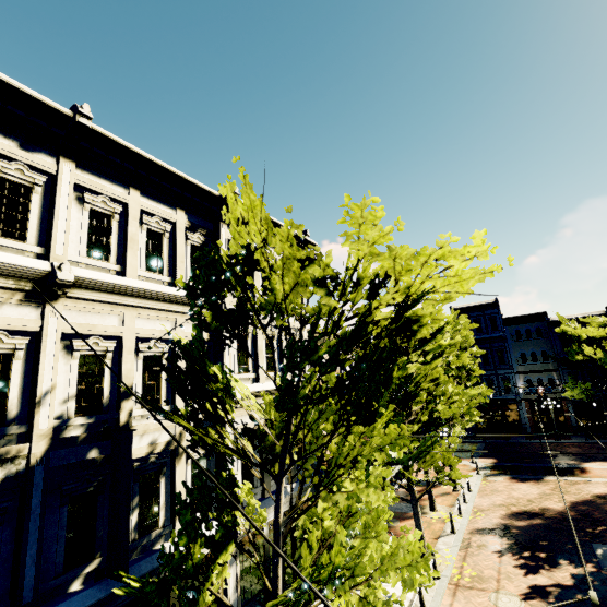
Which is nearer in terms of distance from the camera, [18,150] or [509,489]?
[18,150]

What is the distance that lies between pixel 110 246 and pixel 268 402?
5947 millimetres

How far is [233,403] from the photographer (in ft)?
25.5

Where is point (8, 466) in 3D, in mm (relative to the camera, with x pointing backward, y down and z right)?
(-6903, 3055, -5537)

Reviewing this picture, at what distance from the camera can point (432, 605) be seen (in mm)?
11564

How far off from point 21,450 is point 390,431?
24.6 ft

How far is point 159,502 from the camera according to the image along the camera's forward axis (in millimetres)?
9422

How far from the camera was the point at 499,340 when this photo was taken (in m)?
38.6

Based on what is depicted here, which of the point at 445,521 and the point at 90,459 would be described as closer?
the point at 90,459

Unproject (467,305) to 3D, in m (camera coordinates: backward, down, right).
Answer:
(-40.80, 0.13, 19.60)

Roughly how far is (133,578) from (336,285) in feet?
21.2

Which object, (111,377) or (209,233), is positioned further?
(209,233)

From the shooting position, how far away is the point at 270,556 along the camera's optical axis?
1203 centimetres

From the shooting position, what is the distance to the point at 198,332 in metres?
6.81

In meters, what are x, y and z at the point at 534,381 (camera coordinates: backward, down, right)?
(-36.59, 8.25, 24.65)

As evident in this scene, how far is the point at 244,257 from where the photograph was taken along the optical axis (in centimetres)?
725

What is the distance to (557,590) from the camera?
11.8m

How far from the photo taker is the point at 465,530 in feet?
55.1

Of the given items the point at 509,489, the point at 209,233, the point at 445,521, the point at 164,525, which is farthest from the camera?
the point at 509,489

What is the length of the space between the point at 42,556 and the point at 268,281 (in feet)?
22.9

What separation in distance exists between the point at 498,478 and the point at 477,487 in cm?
281

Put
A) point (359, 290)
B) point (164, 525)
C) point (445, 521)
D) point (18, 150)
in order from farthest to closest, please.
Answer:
1. point (445, 521)
2. point (164, 525)
3. point (18, 150)
4. point (359, 290)

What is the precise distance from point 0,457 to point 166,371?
3.18 m
